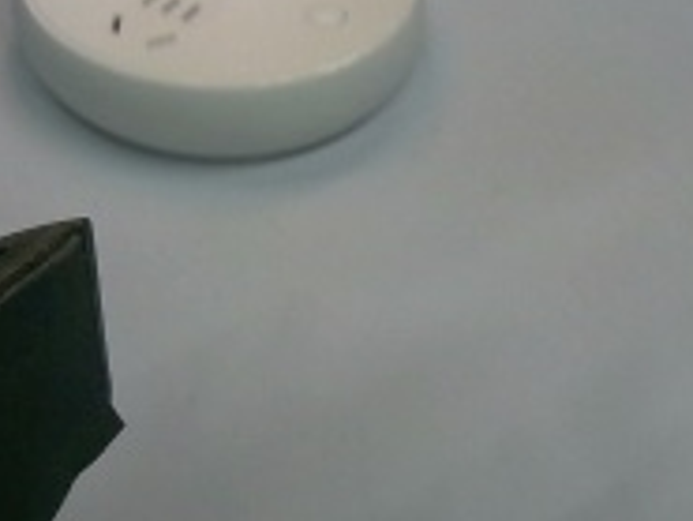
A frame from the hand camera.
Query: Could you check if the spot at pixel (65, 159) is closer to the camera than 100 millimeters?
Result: No
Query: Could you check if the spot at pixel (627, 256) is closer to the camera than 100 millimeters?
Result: No
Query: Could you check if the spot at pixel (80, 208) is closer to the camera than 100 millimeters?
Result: No
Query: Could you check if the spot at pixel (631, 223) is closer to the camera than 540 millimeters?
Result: Yes
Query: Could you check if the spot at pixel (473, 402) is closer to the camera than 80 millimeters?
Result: No
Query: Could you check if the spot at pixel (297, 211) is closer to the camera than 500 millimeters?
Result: Yes
